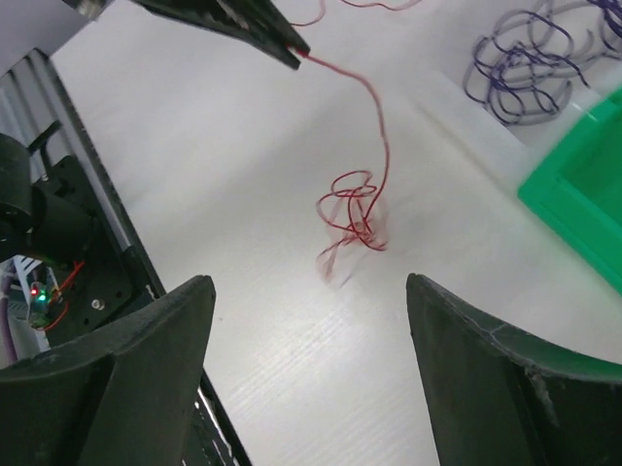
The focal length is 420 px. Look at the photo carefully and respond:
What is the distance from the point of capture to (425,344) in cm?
12.4

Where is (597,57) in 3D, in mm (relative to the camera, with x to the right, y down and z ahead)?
(213, -131, 310)

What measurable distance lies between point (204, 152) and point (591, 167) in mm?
323

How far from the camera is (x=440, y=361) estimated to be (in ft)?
0.360

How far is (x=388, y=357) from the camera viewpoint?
29.8 centimetres

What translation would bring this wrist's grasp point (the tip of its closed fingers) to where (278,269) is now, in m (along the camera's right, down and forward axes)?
(-0.025, 0.013, 0.197)

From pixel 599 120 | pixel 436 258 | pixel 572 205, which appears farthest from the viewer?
pixel 436 258

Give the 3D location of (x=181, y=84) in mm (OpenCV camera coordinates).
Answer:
(-139, -158, 448)

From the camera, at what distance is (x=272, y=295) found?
341 millimetres

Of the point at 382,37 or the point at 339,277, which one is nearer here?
the point at 339,277

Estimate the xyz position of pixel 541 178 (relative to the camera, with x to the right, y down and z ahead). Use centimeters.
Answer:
(14.4, -3.4, 26.0)

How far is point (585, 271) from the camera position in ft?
0.905

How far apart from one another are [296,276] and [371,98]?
6.61 inches

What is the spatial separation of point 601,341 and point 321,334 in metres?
0.184

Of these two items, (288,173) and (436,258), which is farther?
(288,173)

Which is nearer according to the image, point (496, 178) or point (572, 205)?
point (572, 205)

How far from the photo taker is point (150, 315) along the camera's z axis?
0.103 meters

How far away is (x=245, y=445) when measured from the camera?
31.2 centimetres

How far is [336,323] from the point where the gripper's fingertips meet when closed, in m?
0.177

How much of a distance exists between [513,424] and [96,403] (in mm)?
70

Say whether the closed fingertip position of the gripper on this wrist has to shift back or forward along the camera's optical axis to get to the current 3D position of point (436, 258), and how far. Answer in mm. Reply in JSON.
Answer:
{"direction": "forward", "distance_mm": 159}

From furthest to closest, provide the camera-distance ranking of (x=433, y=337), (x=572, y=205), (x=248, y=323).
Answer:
(x=248, y=323), (x=572, y=205), (x=433, y=337)

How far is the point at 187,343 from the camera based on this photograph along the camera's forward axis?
0.117m

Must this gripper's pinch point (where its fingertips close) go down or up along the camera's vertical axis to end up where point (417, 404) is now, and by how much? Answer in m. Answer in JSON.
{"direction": "down", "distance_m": 0.099}

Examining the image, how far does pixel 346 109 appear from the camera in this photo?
372mm

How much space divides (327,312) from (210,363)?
0.106 meters

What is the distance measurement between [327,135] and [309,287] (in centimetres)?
13.6
